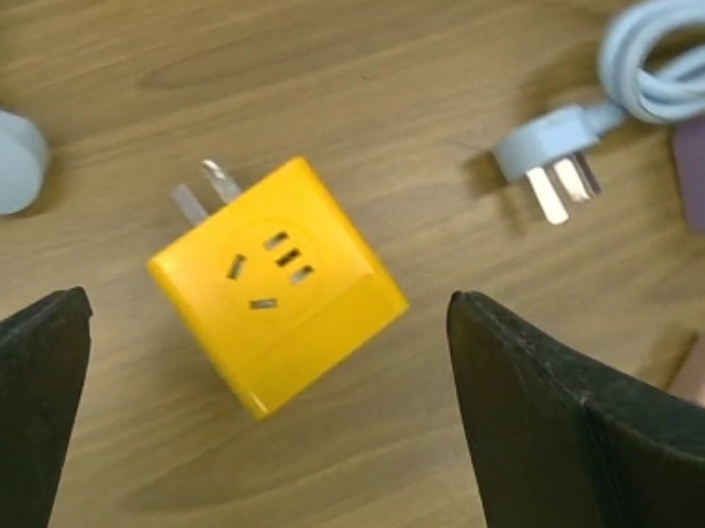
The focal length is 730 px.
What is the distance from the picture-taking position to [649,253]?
304 millimetres

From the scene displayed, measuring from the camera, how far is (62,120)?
0.881 ft

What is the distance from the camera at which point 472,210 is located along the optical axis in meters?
0.293

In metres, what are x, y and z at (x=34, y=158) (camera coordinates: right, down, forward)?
(-0.107, -0.035, 0.236)

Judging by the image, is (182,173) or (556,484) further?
(182,173)

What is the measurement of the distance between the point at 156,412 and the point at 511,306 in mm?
142

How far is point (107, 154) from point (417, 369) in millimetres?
144

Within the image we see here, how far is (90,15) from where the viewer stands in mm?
273

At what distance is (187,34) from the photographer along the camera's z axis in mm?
279

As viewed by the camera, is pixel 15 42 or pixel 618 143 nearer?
pixel 15 42

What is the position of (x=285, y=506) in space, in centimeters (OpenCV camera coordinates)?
(-2.5, 8.9, 27.2)

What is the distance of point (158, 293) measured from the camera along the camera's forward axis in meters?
0.270

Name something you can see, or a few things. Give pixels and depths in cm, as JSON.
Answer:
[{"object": "light blue three-pin plug", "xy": [545, 165], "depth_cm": 27.6}, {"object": "yellow cube adapter", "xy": [277, 279], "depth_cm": 21.7}]

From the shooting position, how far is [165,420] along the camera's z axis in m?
0.267

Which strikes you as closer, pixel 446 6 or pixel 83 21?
pixel 83 21

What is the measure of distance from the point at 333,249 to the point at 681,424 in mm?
146

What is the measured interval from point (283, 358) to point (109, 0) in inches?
6.35

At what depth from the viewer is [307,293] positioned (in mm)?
218
